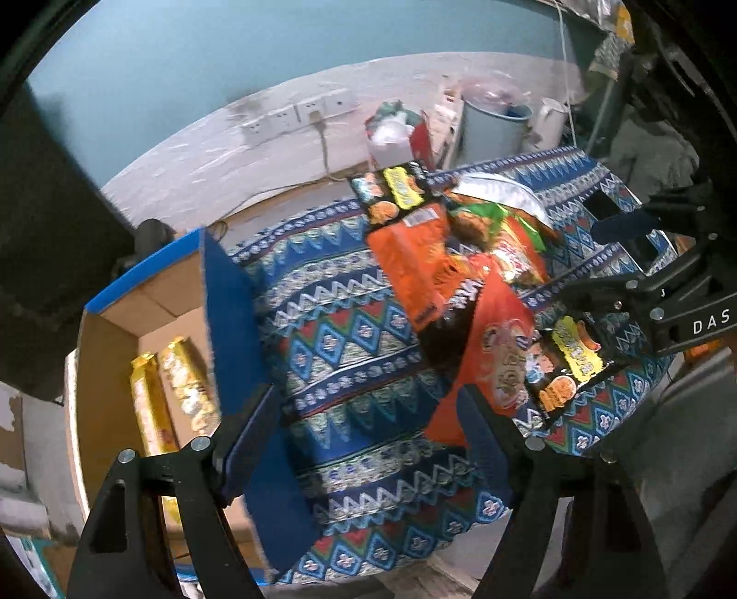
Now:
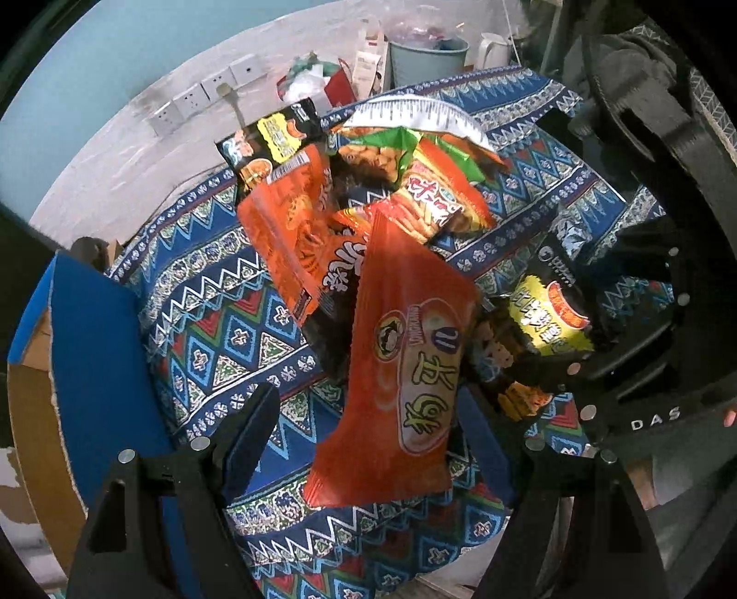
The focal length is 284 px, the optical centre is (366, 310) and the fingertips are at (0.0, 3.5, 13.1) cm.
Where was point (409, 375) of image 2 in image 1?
[501, 360]
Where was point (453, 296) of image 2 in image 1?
[525, 321]
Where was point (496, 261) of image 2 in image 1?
[543, 307]
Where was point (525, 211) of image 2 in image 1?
[566, 274]
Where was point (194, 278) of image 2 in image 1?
[326, 281]
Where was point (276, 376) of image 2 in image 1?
[391, 363]
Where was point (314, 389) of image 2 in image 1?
[418, 375]
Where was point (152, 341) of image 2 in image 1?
[270, 324]
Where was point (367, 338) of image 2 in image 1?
[477, 337]
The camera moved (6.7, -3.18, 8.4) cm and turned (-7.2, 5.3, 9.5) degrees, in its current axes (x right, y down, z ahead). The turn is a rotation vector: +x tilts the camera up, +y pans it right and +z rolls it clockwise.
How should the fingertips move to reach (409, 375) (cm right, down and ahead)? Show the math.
In image 1: (501, 360)
Lens distortion: small
With the camera's turn undone = (501, 360) rotated by (7.2, -5.3, -9.5) degrees = (472, 303)
Shift in y = 303 − 375 = -72 px
Pixels from centre = 303 − 310 = -7 px
Depth = (focal length × move down − pixels from centre × move ahead) ÷ shift = (284 × (-3.18) − (-7) × 8.4) ÷ (-72) = (-903.12 − (-58.8)) ÷ (-72) = -844.32 ÷ (-72) = 11.7 cm
Right of the camera = (x − centre x) × depth ÷ focal length = (409 − 366) × 11.7 ÷ 284 = 1.8 cm
Down from the camera = (y − centre y) × depth ÷ focal length = (375 − 310) × 11.7 ÷ 284 = 2.7 cm
From the fingertips = (right, down, depth) − fingertips = (1.8, 2.7, 11.7) − (0.0, 3.5, 13.1) = (1.8, -0.8, -1.4) cm
Between the fingers? maybe
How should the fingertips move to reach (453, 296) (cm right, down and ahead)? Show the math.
In image 1: (525, 321)
Lens distortion: too large to triangulate
Estimated depth ≈ 13.4 cm
Right of the camera ≈ 4.3 cm
Down from the camera ≈ -0.7 cm
From the fingertips = (right, down, depth) − fingertips = (4.3, -0.7, 13.4) − (0.0, 3.5, 13.1) = (4.3, -4.2, 0.3) cm
Between the fingers? no
